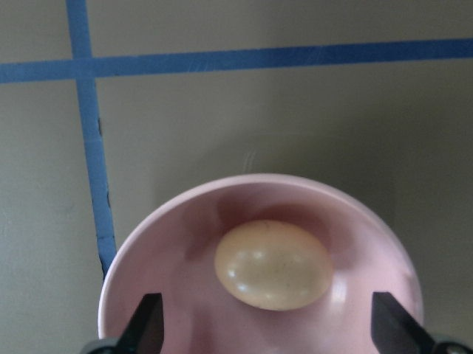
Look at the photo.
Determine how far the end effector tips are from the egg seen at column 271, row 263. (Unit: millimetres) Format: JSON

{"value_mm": 18}

